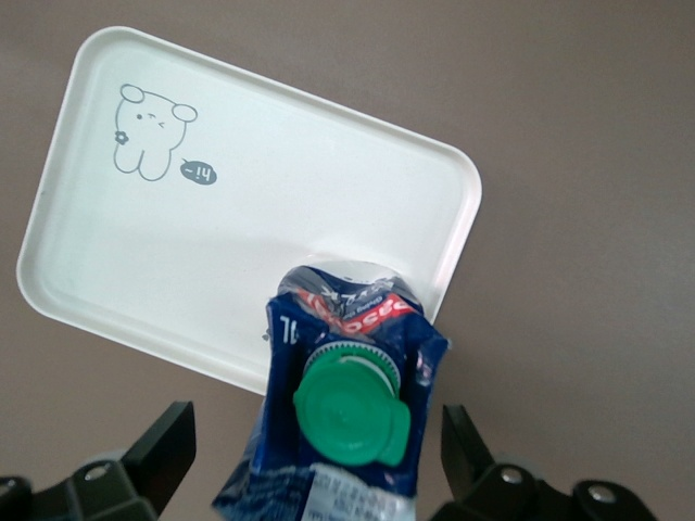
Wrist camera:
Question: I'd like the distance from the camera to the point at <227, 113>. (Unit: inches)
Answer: about 12.1 in

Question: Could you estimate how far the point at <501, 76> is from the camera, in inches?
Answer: about 11.9 in

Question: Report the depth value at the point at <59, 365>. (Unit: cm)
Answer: about 32.8 cm

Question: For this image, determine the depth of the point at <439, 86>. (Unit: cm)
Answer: about 30.5 cm

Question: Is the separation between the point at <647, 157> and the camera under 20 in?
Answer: yes

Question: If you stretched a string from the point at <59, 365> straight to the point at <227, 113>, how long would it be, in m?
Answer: about 0.237 m

